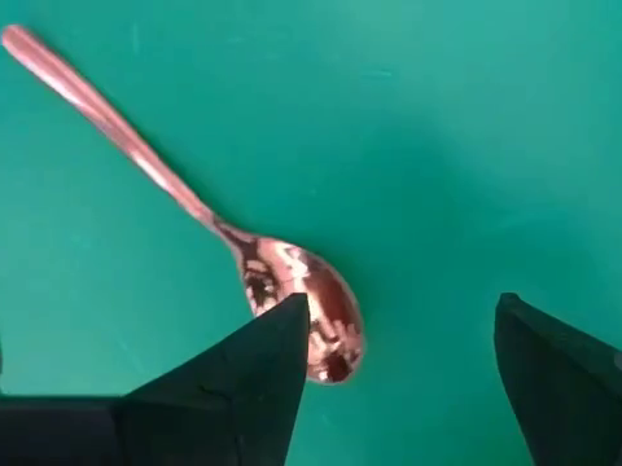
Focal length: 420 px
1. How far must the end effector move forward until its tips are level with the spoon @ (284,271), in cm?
2.7
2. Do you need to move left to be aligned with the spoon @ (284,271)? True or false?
True
